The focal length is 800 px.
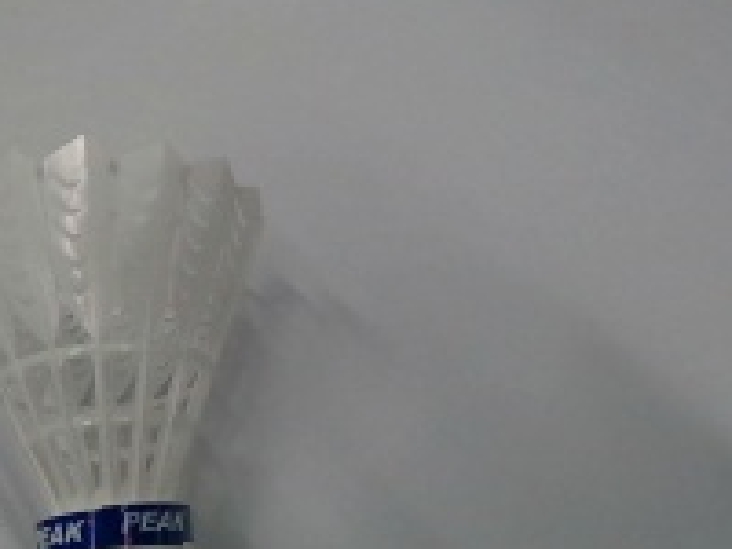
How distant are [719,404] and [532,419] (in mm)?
35

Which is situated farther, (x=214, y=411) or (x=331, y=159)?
(x=331, y=159)

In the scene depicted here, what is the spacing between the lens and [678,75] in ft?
0.712

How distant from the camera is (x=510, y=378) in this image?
0.163 metres

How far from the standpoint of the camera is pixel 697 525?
14.5 cm

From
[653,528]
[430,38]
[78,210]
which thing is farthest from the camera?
[430,38]

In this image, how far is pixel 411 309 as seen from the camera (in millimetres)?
174

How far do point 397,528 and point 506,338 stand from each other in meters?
0.047

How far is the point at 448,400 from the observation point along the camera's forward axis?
0.528 ft

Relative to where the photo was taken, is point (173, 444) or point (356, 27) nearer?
point (173, 444)

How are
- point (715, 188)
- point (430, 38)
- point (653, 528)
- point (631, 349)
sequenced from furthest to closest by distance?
1. point (430, 38)
2. point (715, 188)
3. point (631, 349)
4. point (653, 528)

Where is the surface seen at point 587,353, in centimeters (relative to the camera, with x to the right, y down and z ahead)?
(4.4, 1.6, 16.7)

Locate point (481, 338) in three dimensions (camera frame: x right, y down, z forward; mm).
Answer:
(23, 13, 169)

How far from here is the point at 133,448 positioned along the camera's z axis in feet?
0.411

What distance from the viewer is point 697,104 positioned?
210 mm

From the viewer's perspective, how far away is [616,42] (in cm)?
22.7

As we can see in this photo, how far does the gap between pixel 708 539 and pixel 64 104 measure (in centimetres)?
18.8

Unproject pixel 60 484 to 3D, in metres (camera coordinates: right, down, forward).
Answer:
(-0.049, 0.034, 0.124)

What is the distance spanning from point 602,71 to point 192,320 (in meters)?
0.140

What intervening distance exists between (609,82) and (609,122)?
0.015 metres

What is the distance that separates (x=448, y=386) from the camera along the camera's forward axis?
0.534 feet

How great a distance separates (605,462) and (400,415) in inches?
1.52
